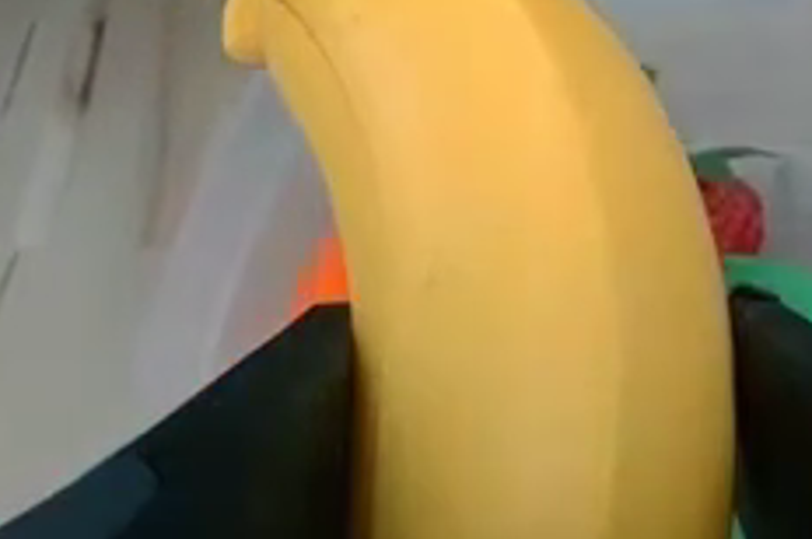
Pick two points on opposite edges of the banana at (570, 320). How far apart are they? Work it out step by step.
True size ~ 3.0 cm
Endpoints: (359, 368), (721, 286)
Size in pixels = sqrt((721 - 359)**2 + (368 - 286)**2) = 371 px
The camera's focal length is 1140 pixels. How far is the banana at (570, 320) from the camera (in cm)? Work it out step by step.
Depth = focal length * true size / size in pixels = 1140 * 3.0 / 371 = 9.2 cm
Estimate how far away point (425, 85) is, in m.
0.099
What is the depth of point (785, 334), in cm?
9.6
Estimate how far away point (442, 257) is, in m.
0.091
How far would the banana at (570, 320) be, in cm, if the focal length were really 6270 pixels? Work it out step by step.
Depth = focal length * true size / size in pixels = 6270 * 3.0 / 371 = 50.7 cm
